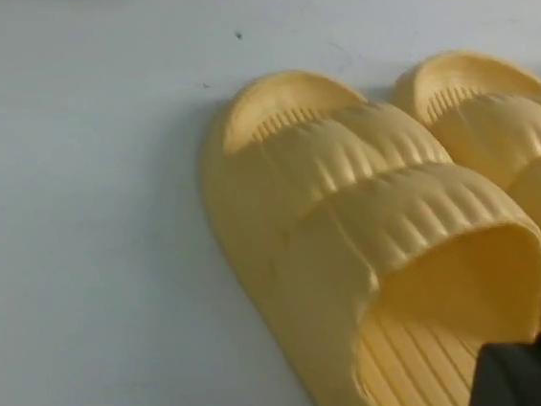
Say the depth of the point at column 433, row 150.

35.8cm

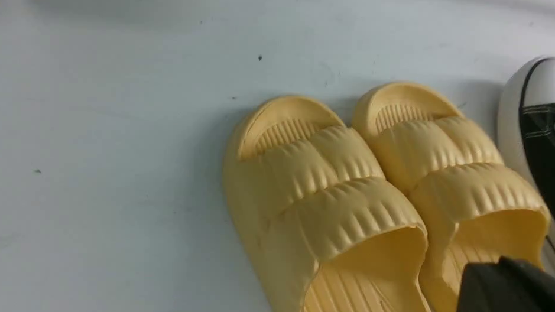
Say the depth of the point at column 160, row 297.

32.5cm

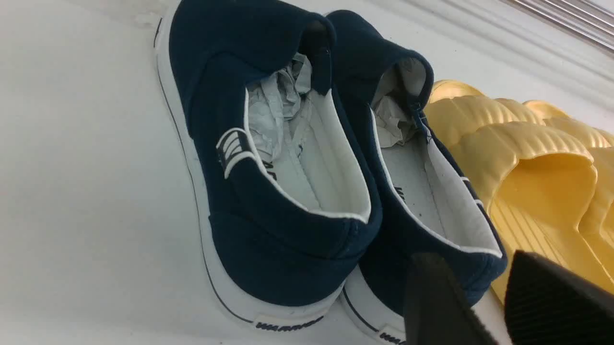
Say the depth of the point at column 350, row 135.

21.6cm

